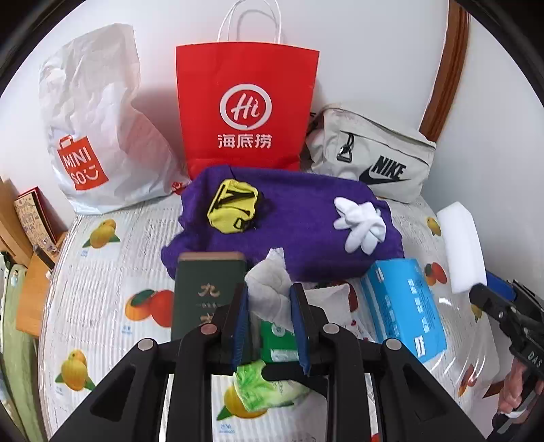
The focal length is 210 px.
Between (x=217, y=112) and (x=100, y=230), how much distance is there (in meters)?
0.295

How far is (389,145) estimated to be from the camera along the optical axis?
370 millimetres

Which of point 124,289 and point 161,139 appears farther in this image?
point 161,139

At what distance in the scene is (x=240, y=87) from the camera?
0.266 m

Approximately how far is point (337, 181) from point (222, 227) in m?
0.249

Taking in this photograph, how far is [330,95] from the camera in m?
0.409

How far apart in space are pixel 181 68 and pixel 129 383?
0.365m

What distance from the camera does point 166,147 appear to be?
1.065 ft

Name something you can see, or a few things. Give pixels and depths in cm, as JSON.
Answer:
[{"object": "blue tissue pack", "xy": [404, 302], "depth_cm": 21.5}, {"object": "white tissue", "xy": [268, 289], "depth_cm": 11.5}, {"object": "red paper bag", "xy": [246, 108], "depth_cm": 29.7}, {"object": "purple towel", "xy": [292, 217], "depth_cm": 35.8}, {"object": "white sock", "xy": [360, 224], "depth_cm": 29.3}, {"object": "grey Nike pouch", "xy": [370, 153], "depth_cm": 37.6}]

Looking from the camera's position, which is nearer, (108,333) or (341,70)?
(108,333)

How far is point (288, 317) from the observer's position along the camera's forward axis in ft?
0.389

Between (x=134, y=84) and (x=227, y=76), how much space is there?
0.478 feet

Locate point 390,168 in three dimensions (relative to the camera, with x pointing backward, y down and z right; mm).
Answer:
(-387, -150, 267)

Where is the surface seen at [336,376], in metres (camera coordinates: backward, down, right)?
(-0.054, 0.045, 0.022)

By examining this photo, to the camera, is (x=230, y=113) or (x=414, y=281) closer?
(x=414, y=281)

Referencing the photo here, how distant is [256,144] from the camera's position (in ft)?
1.158

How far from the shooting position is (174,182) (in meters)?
0.372

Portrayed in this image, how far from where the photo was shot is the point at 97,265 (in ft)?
0.822
